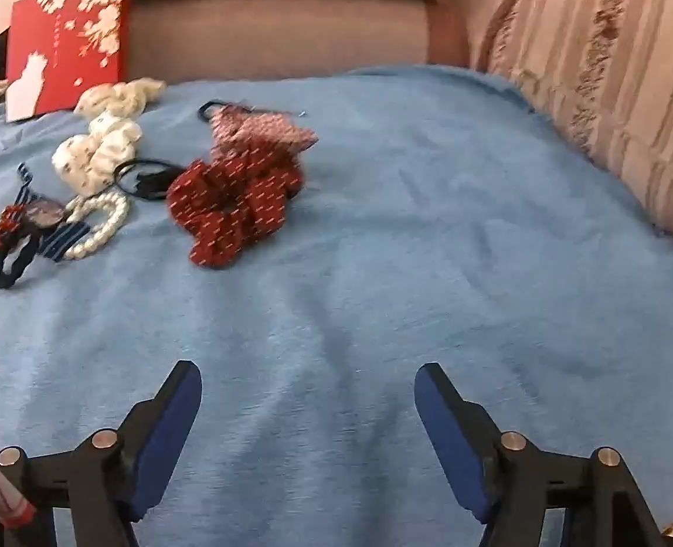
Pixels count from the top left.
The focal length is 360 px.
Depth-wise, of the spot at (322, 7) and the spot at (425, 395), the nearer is the spot at (425, 395).
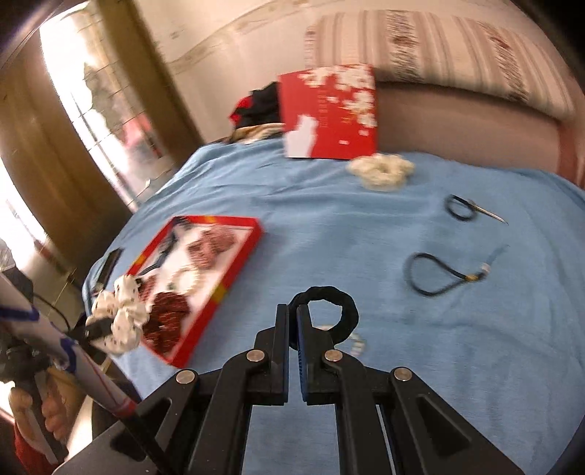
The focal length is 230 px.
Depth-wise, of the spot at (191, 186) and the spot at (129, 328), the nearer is the spot at (129, 328).
